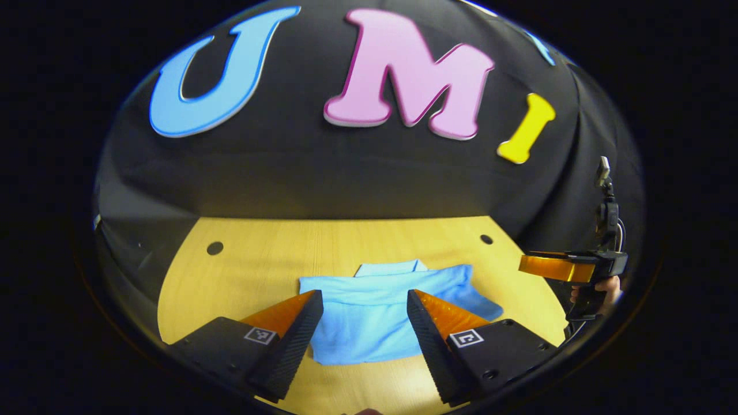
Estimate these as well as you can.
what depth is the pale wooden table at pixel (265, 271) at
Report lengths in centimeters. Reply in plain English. The pale wooden table at pixel (265, 271) has a depth from the camera of 35.9 centimeters.
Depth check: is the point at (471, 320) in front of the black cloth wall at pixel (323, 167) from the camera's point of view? Yes
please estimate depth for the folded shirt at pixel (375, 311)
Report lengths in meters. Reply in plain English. The folded shirt at pixel (375, 311) appears at a camera distance of 0.315 meters.
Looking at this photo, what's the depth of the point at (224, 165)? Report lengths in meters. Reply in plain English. From the lens, the point at (224, 165) is about 0.283 meters away.
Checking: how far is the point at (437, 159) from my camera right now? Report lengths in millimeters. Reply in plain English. The point at (437, 159) sits 377 millimeters from the camera.
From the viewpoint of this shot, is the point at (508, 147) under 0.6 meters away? Yes
